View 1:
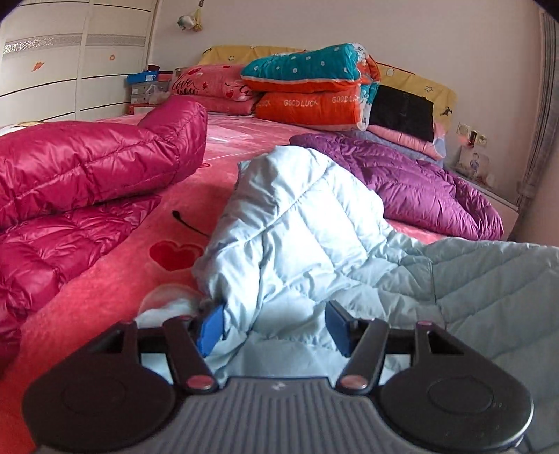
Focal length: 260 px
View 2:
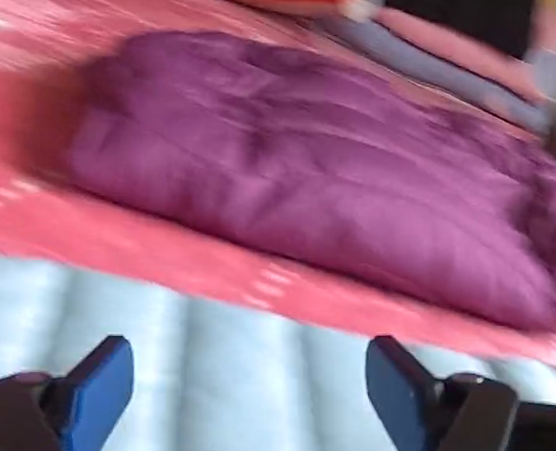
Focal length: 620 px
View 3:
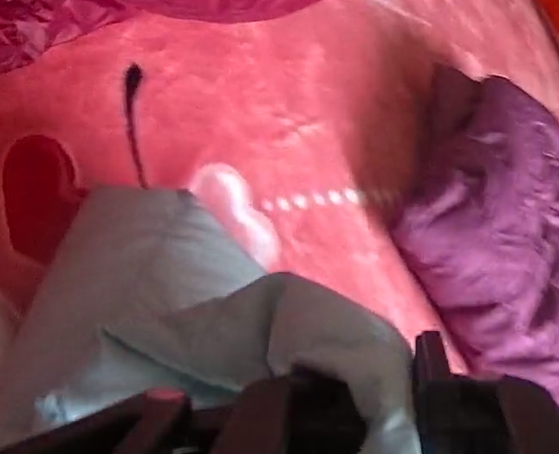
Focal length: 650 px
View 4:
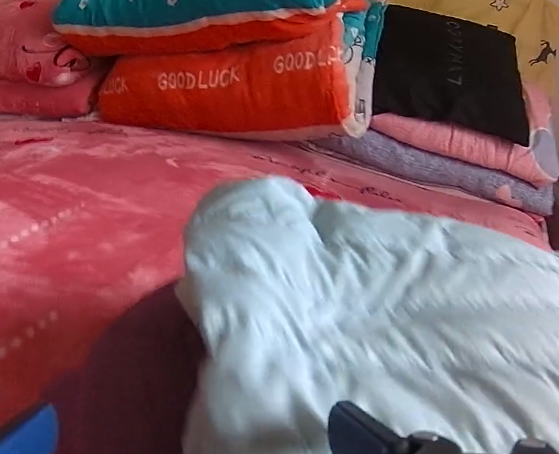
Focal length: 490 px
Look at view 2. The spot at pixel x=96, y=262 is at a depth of 350 millimetres.
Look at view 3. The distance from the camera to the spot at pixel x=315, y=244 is 345 millimetres.
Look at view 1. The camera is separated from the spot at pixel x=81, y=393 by 47 millimetres.
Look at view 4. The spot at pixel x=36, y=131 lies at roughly 977 millimetres from the camera.
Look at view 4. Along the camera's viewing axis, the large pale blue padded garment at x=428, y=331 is 203 millimetres out.
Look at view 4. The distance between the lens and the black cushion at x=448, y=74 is 964 millimetres.
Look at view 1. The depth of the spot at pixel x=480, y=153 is 1282 millimetres.
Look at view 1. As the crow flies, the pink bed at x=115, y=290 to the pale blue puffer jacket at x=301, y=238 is 153 millimetres.
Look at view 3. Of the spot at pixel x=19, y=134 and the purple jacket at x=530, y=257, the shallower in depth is the spot at pixel x=19, y=134.
